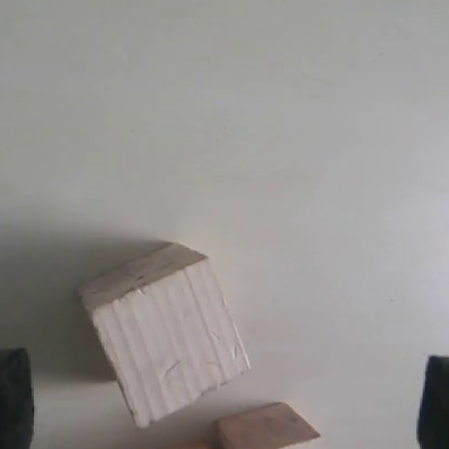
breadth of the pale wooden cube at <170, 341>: 5 centimetres.
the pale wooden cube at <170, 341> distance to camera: 21 centimetres.
